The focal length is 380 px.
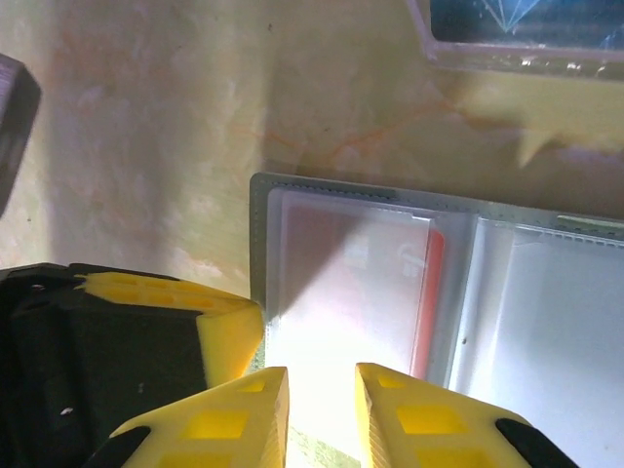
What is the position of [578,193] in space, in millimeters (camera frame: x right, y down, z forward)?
(67, -10, 95)

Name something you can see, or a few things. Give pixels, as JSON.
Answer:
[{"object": "glossy clear plastic pockets", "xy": [331, 283]}, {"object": "clear plastic rectangular sheet", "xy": [507, 54]}]

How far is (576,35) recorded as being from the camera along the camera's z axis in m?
0.086

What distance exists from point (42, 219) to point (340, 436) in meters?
0.268

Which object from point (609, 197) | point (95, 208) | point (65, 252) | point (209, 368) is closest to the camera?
point (609, 197)

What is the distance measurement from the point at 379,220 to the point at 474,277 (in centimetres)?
3.1

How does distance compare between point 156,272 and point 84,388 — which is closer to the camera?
point 84,388

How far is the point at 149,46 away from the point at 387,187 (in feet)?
0.440

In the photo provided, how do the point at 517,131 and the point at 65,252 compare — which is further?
the point at 65,252

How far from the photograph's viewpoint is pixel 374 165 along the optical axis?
12.4cm

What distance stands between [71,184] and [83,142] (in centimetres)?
3.6

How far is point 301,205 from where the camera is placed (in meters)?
0.132

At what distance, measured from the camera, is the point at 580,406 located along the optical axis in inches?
3.80

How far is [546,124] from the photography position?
0.096m

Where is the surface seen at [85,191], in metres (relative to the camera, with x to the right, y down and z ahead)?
(-0.144, -0.027, 0.236)

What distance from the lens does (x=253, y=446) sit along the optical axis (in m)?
0.058

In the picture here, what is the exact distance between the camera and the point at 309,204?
0.427 ft

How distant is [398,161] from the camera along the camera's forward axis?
0.120 meters
